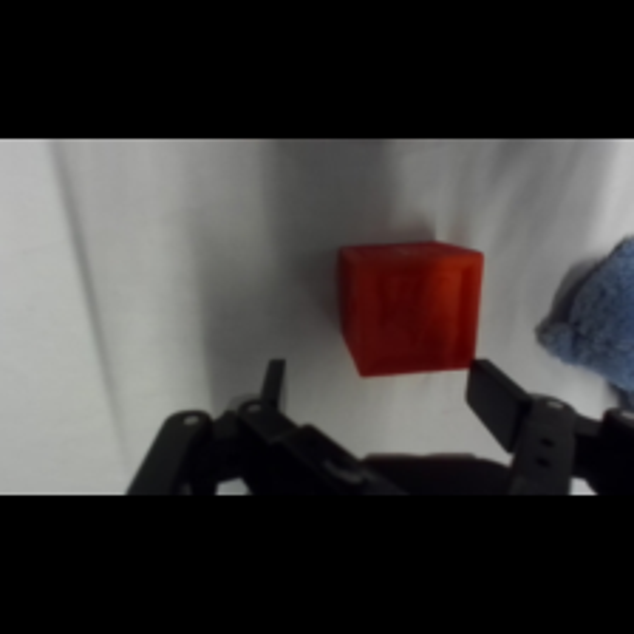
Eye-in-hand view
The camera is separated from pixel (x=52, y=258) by 18 cm.
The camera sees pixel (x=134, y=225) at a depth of 18 cm.
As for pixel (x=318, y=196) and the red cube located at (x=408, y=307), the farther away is pixel (x=318, y=196).
